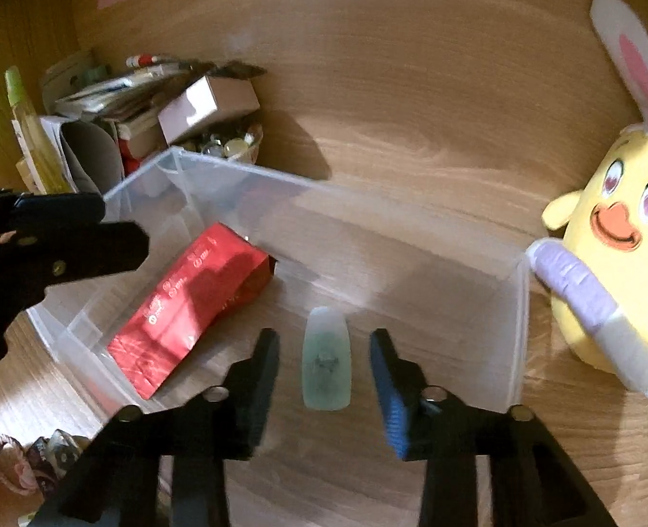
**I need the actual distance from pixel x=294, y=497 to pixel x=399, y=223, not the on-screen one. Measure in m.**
Approx. 0.155 m.

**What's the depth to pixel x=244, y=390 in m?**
Approx. 0.080 m.

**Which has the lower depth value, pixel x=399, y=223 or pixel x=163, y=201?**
Pixel x=399, y=223.

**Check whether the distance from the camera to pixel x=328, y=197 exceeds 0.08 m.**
Yes.

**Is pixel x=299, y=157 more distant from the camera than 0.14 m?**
Yes.

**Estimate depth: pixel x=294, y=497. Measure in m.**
Approx. 0.116 m.

